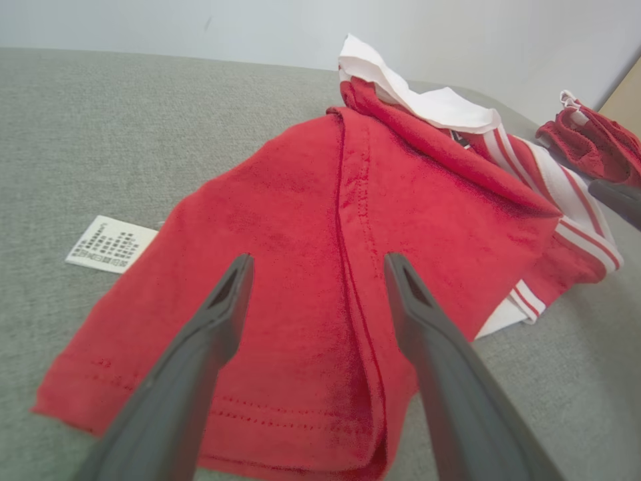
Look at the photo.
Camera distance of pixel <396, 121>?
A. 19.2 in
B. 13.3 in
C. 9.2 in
C.
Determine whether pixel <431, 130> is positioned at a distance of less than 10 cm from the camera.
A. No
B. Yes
A.
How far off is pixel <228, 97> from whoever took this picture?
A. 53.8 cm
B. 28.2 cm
B.
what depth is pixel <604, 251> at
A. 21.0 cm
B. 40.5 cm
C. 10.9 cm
A.
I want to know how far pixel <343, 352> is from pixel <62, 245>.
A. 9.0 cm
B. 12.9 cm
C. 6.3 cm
B.
